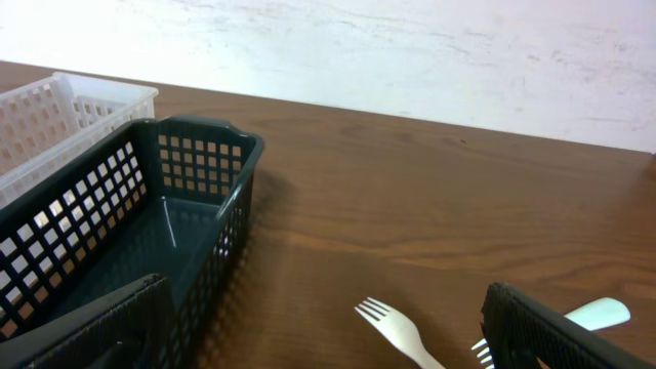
What is the separation between the fingertips and the white plastic fork at (605, 313)?
Answer: Roughly 12.3 inches.
Relative to the hand, does the basket at (135, 215) fall on the left or right?
Answer: Left.
How far ahead of the fingertips, along the approach axis, is the basket at (135, 215)?
Answer: Approx. 7.9 inches.
